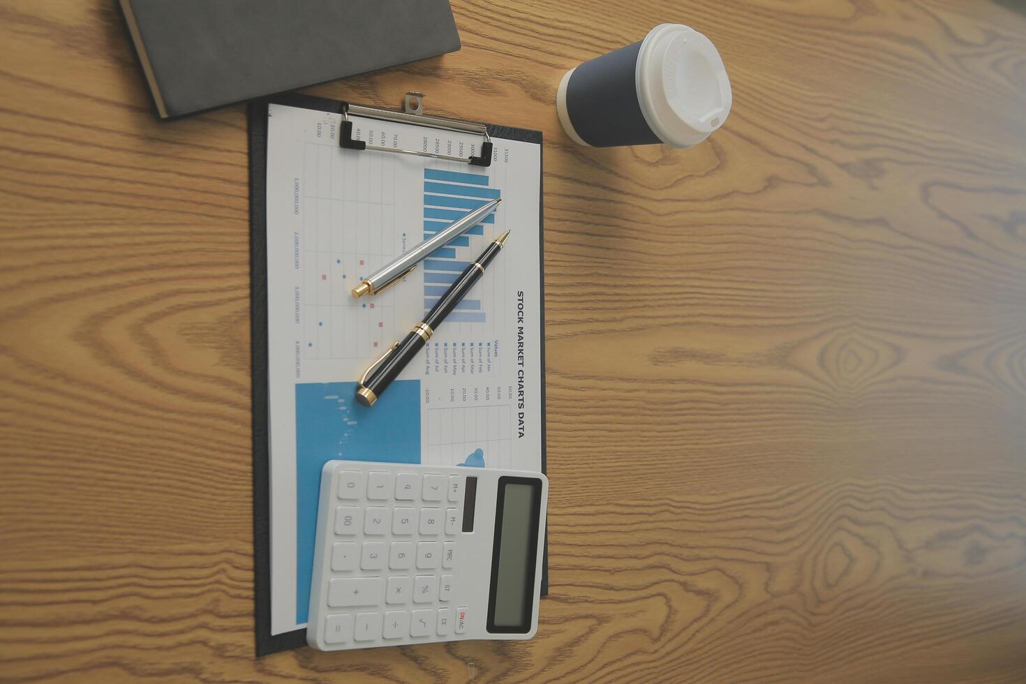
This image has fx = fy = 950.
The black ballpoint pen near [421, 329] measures 11 millimetres across.
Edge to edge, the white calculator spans 99 millimetres.
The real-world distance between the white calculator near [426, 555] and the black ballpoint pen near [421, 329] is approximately 129 millimetres.
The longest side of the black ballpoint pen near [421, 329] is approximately 128 millimetres.
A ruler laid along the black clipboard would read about 295 millimetres.
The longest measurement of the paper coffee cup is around 100 millimetres.
